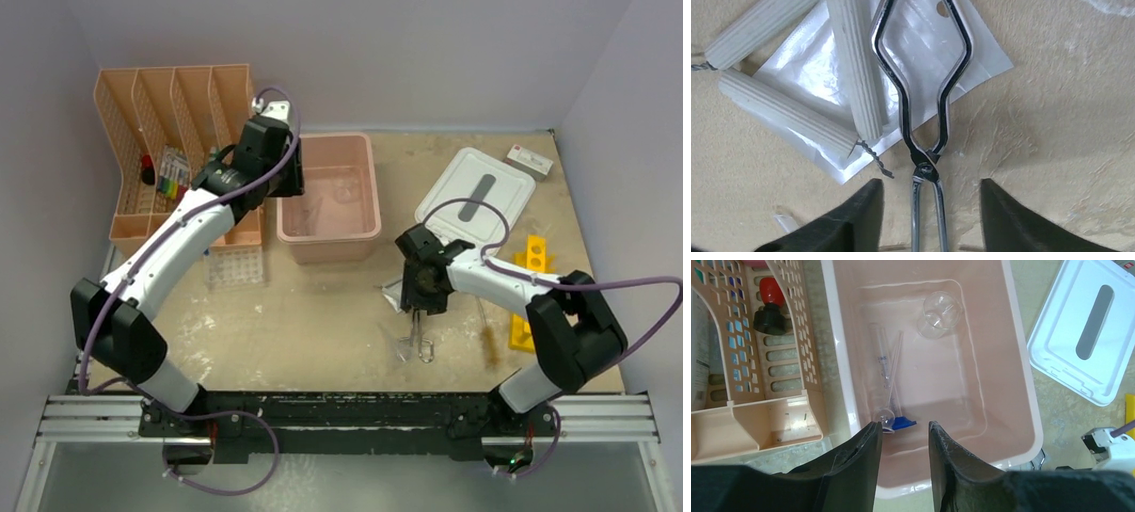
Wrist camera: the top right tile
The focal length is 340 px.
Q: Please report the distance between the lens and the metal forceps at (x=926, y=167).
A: It's roughly 14.5 cm from the lens.
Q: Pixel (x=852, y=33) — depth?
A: Depth: 12.1 cm.
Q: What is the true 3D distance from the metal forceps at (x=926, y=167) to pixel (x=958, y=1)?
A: Roughly 6.8 cm in a straight line.
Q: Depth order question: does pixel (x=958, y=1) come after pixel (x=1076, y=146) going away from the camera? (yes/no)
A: no
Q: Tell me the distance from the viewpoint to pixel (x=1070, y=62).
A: That's 12.4 cm.
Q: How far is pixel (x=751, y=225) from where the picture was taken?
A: About 19.1 cm from the camera.
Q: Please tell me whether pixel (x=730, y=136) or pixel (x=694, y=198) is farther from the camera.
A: I'd go with pixel (x=694, y=198).
